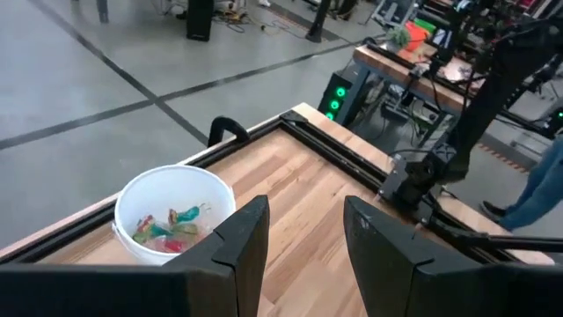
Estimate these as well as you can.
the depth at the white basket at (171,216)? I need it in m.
0.42 metres
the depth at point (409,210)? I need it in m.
0.63 metres
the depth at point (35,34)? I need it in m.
2.42 metres
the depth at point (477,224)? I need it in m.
0.70 metres
